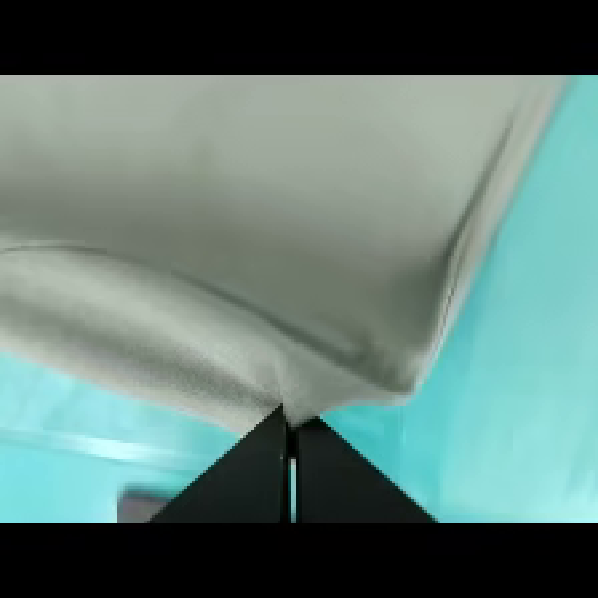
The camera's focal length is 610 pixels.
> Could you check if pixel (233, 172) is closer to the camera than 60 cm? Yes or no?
yes
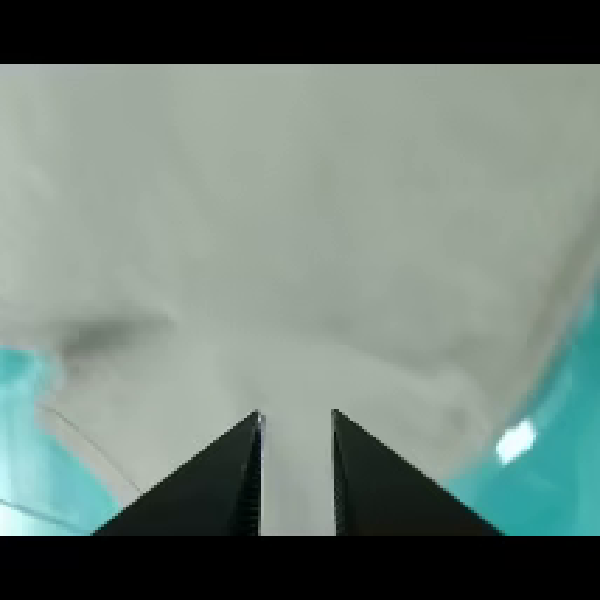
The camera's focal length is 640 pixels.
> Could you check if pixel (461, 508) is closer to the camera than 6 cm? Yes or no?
no
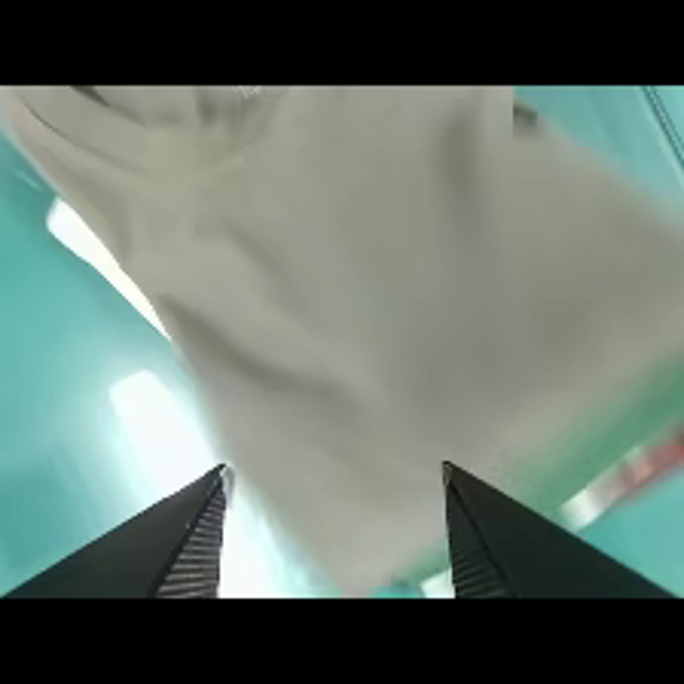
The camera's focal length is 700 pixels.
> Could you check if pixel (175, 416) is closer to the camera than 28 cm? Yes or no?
no
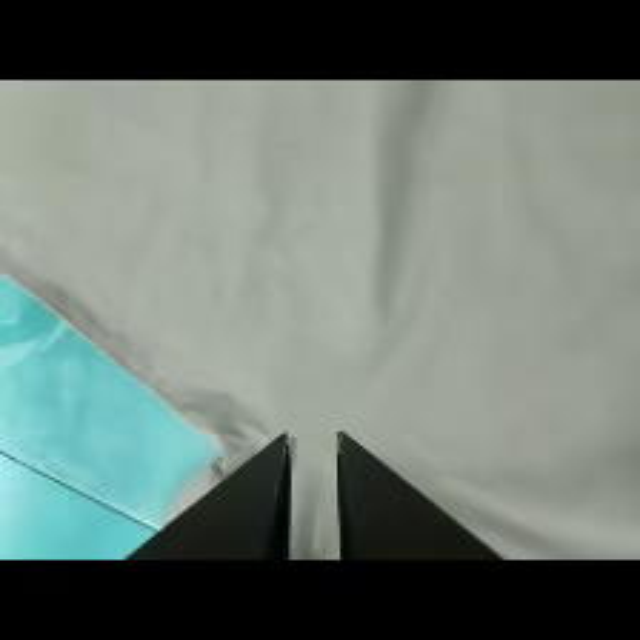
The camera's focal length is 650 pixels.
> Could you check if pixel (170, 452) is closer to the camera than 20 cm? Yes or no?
no
